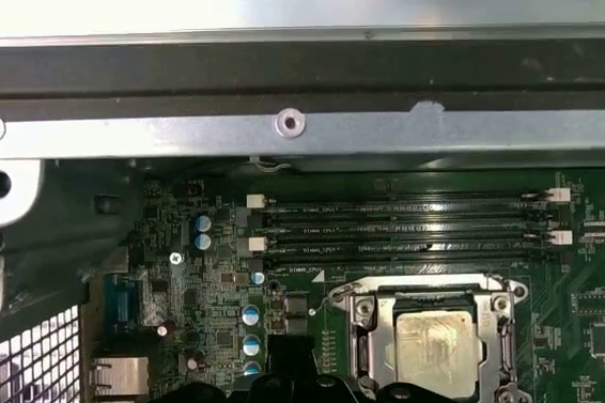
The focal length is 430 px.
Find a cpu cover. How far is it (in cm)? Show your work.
Position in the image: (375, 347)
Edge pixels: (349, 336), (514, 347)
Apparent size = sqrt((514 - 349)^2 + (347 - 336)^2) = 165 px
Real size ≈ 8.3 cm
Depth = focal length * real size / apparent size = 430 * 8.3 / 165 = 21.6 cm
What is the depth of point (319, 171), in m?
0.218
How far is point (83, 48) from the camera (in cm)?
6.9
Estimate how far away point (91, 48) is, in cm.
6.9
